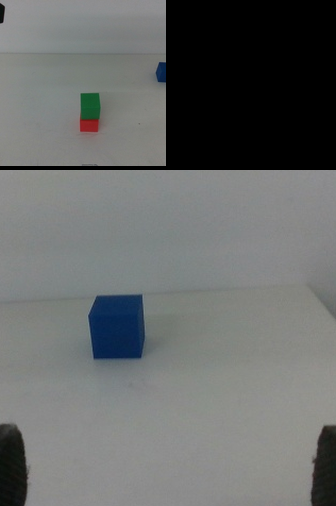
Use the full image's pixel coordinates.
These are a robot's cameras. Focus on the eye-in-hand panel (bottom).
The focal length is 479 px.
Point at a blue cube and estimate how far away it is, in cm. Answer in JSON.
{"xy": [116, 326], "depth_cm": 47.6}
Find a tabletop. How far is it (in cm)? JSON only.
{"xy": [231, 403], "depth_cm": 41.4}
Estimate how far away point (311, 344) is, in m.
0.497
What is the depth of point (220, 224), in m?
0.619
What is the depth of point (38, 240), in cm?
63.1
